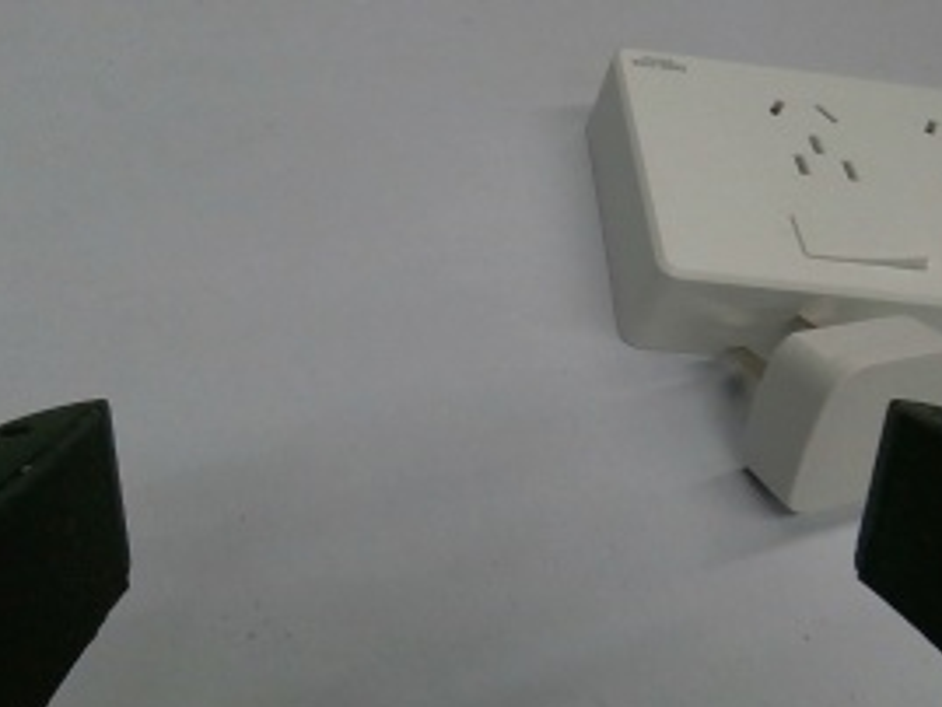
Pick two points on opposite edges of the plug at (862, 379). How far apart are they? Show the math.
Physical size ~ 4.3 cm
Edges: (761, 481), (920, 322)
Size in pixels = sqrt((920 - 761)**2 + (481 - 322)**2) = 225 px
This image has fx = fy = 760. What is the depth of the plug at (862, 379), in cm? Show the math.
Depth = focal length * physical size / size in pixels = 760 * 4.3 / 225 = 14.5 cm
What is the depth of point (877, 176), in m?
0.188
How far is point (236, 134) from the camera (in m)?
0.204
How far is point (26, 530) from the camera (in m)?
0.073
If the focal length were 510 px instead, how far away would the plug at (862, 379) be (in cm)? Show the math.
Depth = focal length * physical size / size in pixels = 510 * 4.3 / 225 = 9.7 cm
